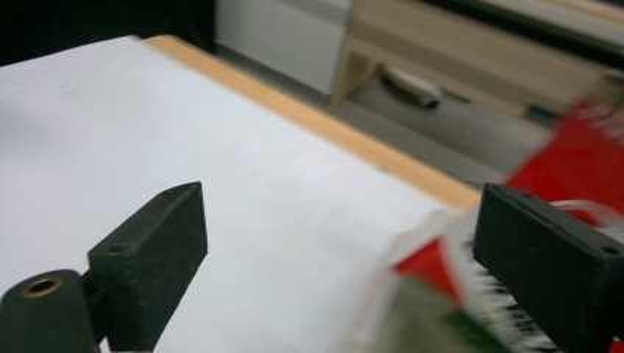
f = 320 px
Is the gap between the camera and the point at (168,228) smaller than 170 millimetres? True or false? true
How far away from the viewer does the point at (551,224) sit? 72 millimetres
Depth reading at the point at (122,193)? 351 millimetres
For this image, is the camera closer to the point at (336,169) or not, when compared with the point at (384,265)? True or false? false
